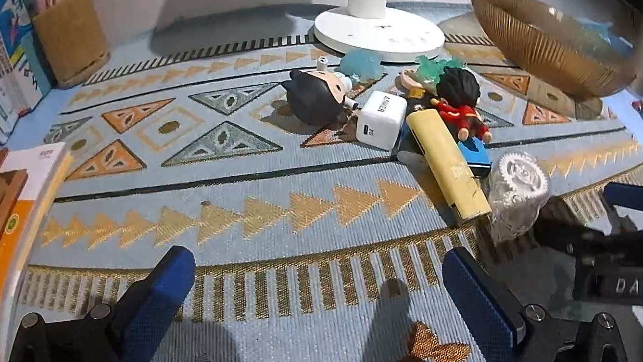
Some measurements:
Is the 0.063m opening of the gripper wide enough for the white charger? Write 1 for yes and 0 for no. 1
answer left or right: which way must the yellow case at pixel (460, 187) move to be horizontally centred in the image? Left
Which 3D move takes the white charger at pixel (380, 118) to the yellow case at pixel (460, 187), stated as camera left/right, up/down and forward/back distances? 0.042m right; 0.042m down; 0.027m back
